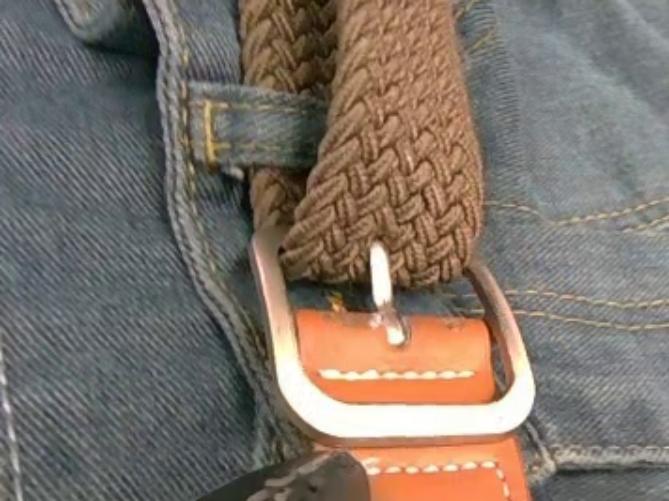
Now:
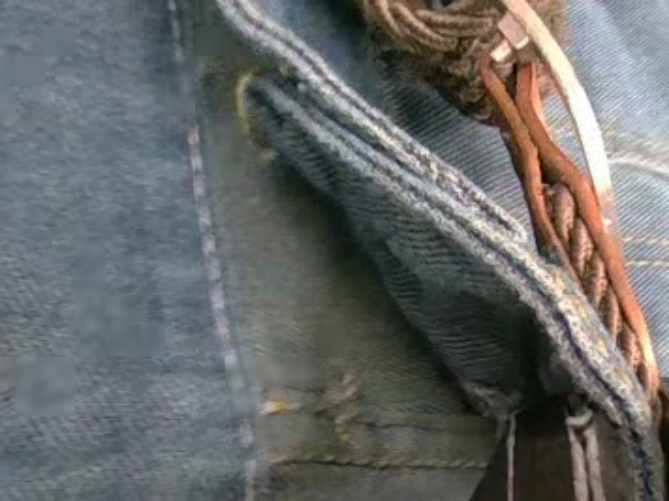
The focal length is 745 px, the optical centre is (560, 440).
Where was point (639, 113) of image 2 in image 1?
out of view
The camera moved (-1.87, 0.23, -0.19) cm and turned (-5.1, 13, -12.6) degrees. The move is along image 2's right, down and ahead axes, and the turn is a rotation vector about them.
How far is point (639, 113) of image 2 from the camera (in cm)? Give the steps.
Match in image 1: out of view, so can't triangulate
Depth ≈ 23.1 cm
